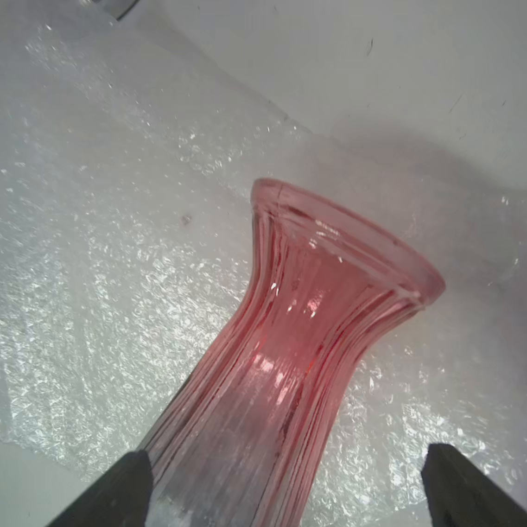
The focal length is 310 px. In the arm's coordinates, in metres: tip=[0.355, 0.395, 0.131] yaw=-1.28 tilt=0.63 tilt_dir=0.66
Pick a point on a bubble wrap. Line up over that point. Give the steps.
Bubble wrap: at (48, 279)
Spot straight below the gripper: (301, 393)
Offset right in the picture ≈ -0.206 m
Offset up in the picture ≈ 0.074 m
Picture right, in the arm's axes = (cos(yaw), sin(yaw)) = (cos(-1.28), sin(-1.28)) = (0.287, -0.958)
Picture up, in the arm's axes = (-sin(yaw), cos(yaw)) = (0.958, 0.287)
Move = offset right * picture right + offset up * picture up = -0.206 * (0.287, -0.958) + 0.074 * (0.958, 0.287) = (0.012, 0.219) m
Target = tip + move = (0.355, 0.395) + (0.012, 0.219) = (0.367, 0.614) m
Distance to move = sqrt(0.012^2 + 0.219^2) = 0.219 m
Lined up before the move (within 0.02 m)? 0.219 >= 0.02, so no
